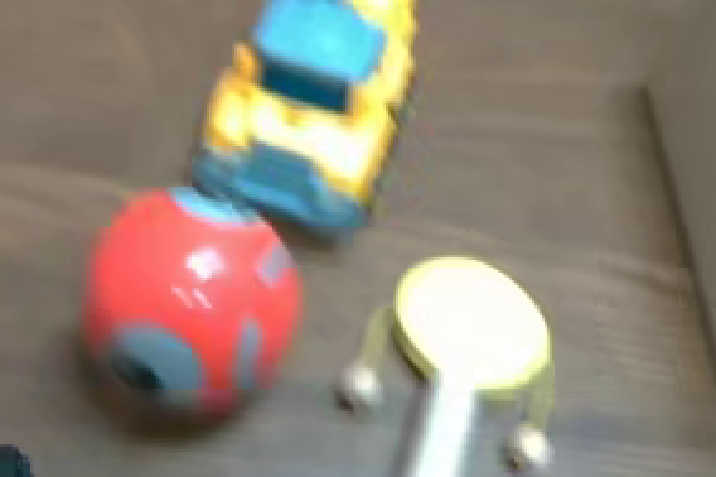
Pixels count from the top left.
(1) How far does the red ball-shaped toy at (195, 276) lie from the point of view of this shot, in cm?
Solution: 20.1cm
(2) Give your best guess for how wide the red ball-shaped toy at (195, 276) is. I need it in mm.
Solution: 53mm
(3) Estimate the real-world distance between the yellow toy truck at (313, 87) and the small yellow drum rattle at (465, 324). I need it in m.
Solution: 0.091m
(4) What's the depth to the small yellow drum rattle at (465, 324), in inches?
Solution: 10.6in
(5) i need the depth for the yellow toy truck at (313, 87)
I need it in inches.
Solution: 10.3in
